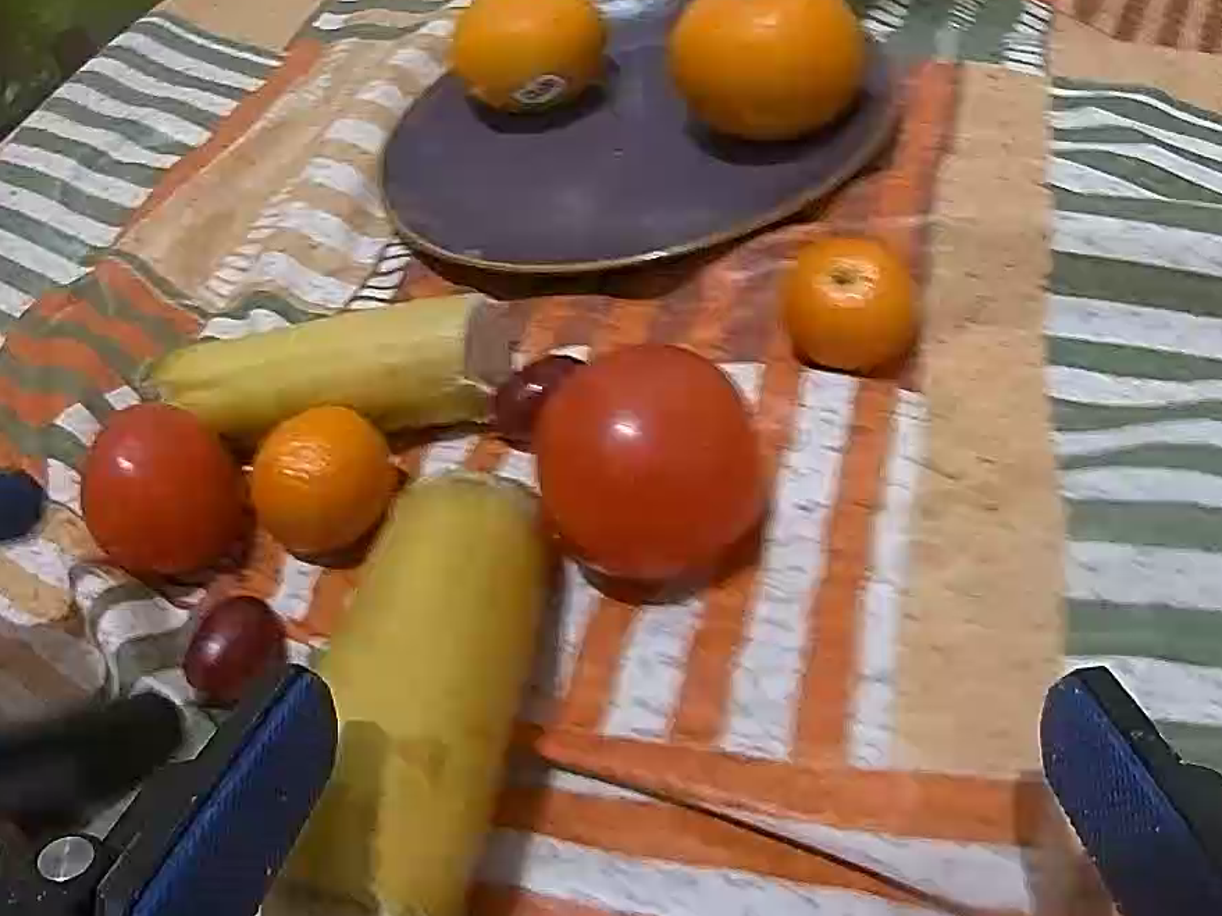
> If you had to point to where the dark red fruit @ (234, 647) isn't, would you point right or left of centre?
Right.
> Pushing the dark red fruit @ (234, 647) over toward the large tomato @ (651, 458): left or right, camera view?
Right.
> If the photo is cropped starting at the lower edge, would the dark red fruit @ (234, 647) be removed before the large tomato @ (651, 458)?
Yes.
